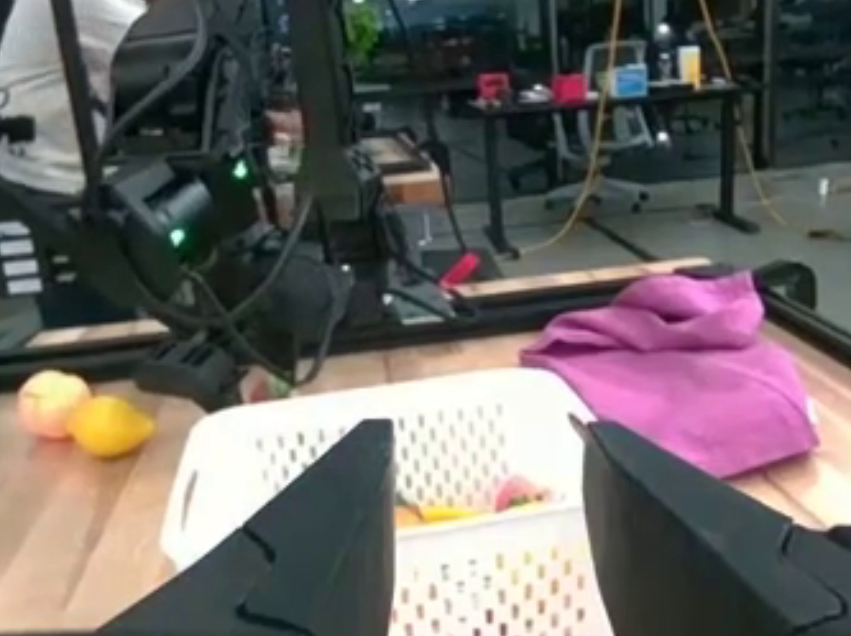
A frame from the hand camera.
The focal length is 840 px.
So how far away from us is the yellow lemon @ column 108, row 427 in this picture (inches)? 23.2 inches
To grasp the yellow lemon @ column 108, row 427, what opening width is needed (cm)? 5.2 centimetres
